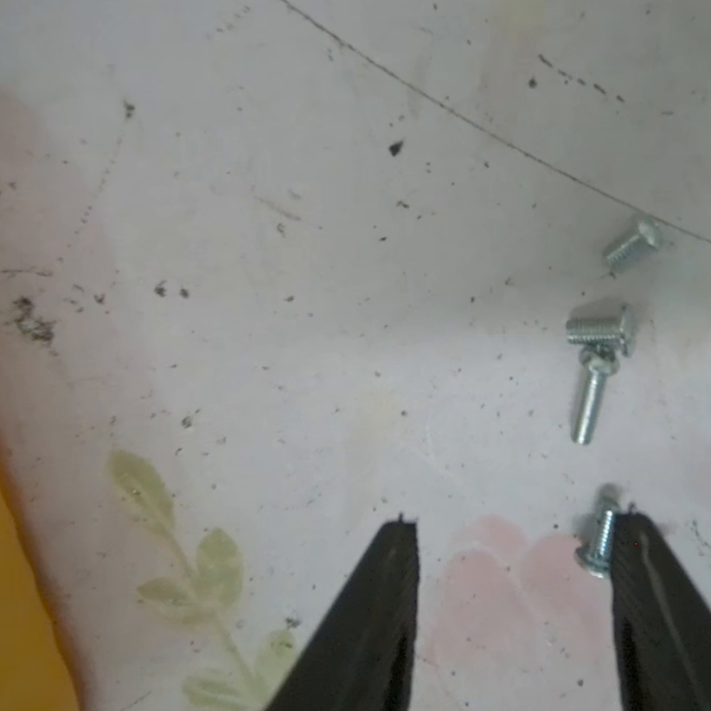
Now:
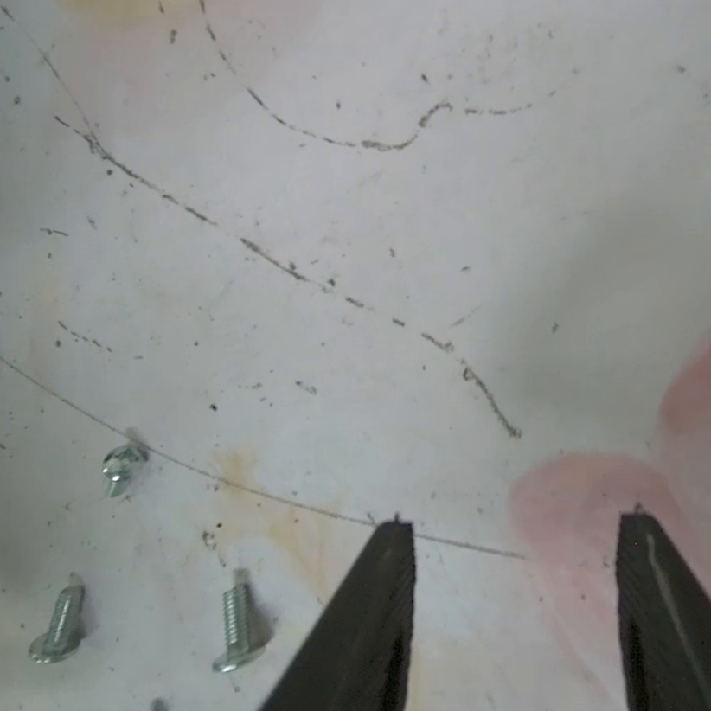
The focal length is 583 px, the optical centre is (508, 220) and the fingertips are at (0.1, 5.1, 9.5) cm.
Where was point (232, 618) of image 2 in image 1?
out of view
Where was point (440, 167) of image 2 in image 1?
out of view
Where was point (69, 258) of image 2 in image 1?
out of view
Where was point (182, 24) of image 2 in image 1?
out of view
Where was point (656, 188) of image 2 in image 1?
out of view
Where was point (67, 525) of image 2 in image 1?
[503, 302]
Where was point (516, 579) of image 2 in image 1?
out of view
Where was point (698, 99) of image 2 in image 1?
out of view
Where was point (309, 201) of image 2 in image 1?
out of view
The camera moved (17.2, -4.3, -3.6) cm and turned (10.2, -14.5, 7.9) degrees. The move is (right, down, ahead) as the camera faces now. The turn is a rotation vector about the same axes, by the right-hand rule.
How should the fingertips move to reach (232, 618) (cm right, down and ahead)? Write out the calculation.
In image 1: out of view, so can't triangulate
Depth by eye: about 15.1 cm
Right of the camera: about -7.2 cm
Down from the camera: about 9.6 cm
Offset = (right, down, depth) - fingertips = (-7.2, 9.6, 15.1) - (0.1, 5.1, 9.5) = (-7.3, 4.5, 5.6) cm
Between the fingers? no
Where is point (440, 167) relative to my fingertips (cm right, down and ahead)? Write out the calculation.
In image 1: out of view, so can't triangulate
Depth by eye: about 13.0 cm
Right of the camera = (x - centre x) * depth / focal length = (440 - 508) * 13.0 / 583 = -1.5 cm
Down from the camera = (y - centre y) * depth / focal length = (167 - 220) * 13.0 / 583 = -1.2 cm
Offset = (right, down, depth) - fingertips = (-1.5, -1.2, 13.0) - (0.1, 5.1, 9.5) = (-1.6, -6.3, 3.5) cm
Between the fingers? no
